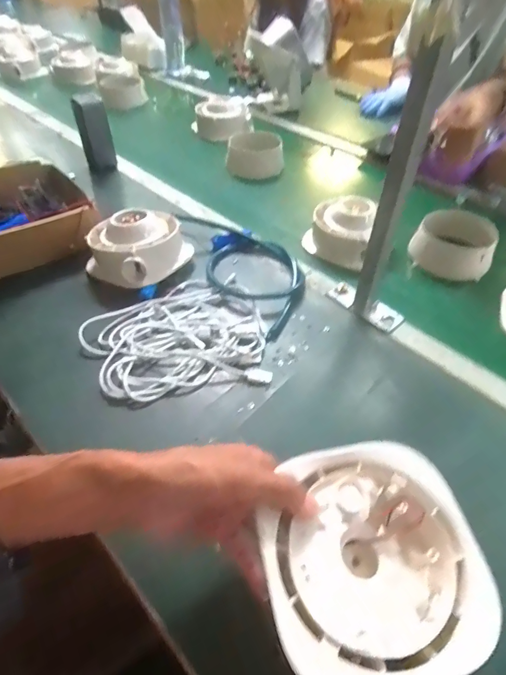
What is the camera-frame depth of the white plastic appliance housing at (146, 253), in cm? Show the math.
Opposite edges: (88, 248), (194, 248)
True size across the line of sight ~ 15.5 cm
Size in pixels = 194 - 88 = 106 px
Focal length ~ 410 px
Depth = focal length * true size / size in pixels = 410 * 15.5 / 106 = 60.0 cm
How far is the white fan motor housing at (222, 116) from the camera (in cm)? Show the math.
Opposite edges: (195, 119), (250, 119)
True size across the line of sight ~ 14.0 cm
Size in pixels = 250 - 195 = 55 px
Depth = focal length * true size / size in pixels = 410 * 14.0 / 55 = 104.4 cm
